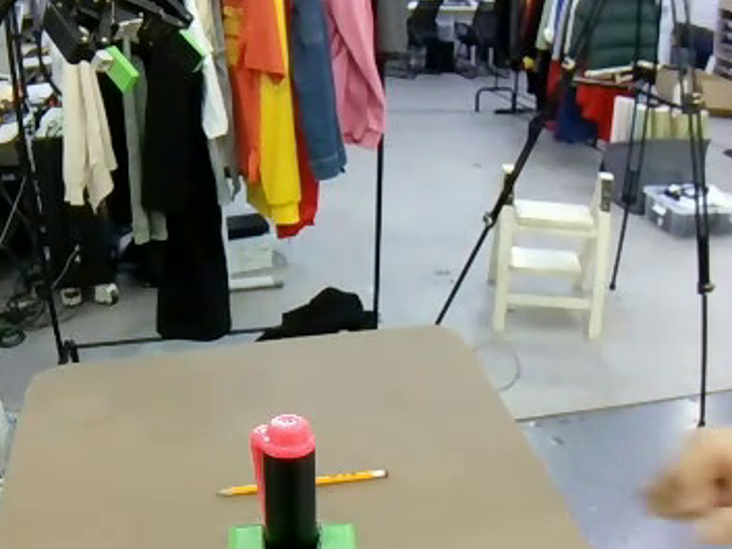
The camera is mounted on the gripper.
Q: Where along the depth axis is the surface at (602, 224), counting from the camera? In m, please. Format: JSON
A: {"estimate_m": 2.80}
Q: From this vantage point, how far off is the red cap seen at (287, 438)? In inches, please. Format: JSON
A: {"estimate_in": 5}
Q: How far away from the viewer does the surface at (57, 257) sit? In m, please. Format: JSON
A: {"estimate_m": 3.07}
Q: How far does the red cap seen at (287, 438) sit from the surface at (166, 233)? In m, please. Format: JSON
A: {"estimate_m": 1.94}
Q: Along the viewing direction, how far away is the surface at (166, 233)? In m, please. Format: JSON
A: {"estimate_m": 1.98}
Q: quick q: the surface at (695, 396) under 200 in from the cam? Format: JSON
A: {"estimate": true}
